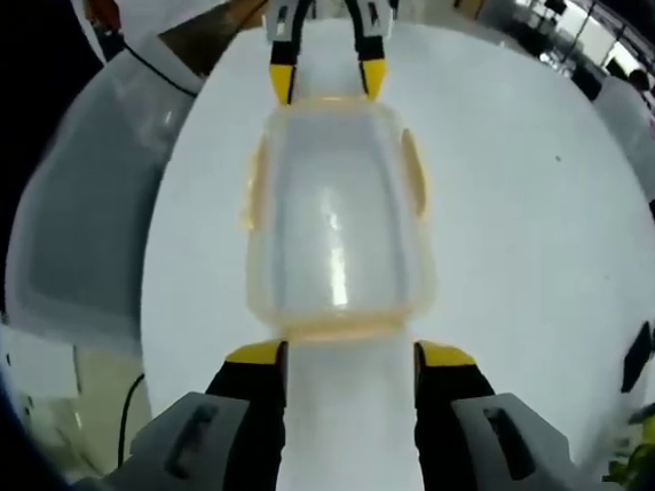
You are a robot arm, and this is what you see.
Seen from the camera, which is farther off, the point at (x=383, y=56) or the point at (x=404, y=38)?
The point at (x=404, y=38).

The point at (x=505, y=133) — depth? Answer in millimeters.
251 mm.

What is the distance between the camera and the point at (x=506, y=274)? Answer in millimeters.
189 mm.

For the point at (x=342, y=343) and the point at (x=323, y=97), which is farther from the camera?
The point at (x=323, y=97).

